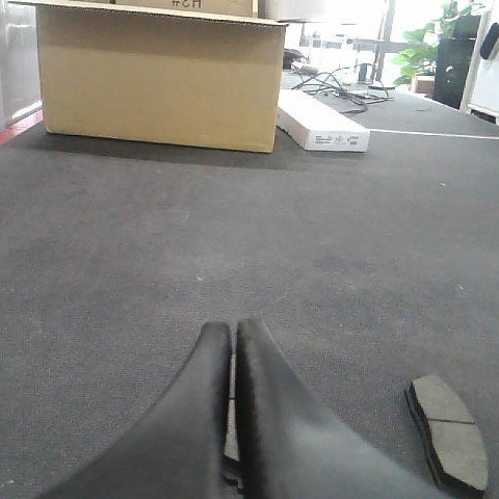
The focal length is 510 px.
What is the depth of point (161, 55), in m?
0.957
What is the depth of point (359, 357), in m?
0.423
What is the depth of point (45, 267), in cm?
52.3
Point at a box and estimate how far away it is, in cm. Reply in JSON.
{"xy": [132, 73], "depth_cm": 97.1}
